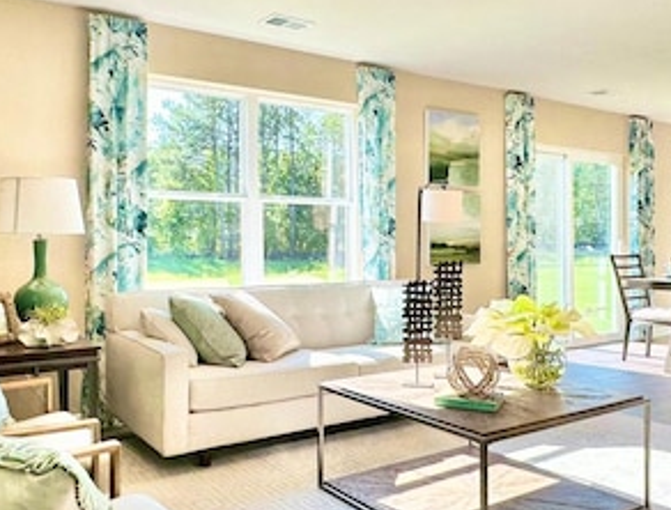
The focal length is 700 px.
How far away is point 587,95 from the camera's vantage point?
6.87 m

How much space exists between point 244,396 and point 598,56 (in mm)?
3788

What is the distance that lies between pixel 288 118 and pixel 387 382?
2671mm

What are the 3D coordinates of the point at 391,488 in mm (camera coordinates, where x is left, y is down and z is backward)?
(-265, 1085, -3173)

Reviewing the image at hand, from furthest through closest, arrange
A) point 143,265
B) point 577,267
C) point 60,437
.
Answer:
1. point 577,267
2. point 143,265
3. point 60,437

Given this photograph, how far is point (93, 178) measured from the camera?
4307mm

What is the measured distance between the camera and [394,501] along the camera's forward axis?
2.99m

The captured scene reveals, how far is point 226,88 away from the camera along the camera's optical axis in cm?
495

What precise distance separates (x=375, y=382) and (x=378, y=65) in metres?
3.15

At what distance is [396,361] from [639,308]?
3.99 meters

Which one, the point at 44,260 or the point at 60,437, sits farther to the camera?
the point at 44,260

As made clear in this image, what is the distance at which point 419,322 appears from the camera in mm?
3342

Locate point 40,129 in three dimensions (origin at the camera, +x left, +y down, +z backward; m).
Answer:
(1.74, -0.73, -4.25)

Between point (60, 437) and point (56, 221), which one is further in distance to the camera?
point (56, 221)

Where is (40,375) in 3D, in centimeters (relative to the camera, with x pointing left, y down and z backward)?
(149, 62, -356)

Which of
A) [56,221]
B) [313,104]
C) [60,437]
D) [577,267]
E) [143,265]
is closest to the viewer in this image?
[60,437]

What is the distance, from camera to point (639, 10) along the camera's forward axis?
4295 mm

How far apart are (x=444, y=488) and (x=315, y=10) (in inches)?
114

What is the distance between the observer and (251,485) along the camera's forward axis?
10.7 ft

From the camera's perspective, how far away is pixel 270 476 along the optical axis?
3.40 metres

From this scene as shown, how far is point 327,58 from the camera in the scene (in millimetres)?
5422

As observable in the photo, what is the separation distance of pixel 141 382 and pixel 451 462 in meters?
1.68

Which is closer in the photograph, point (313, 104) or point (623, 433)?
point (623, 433)
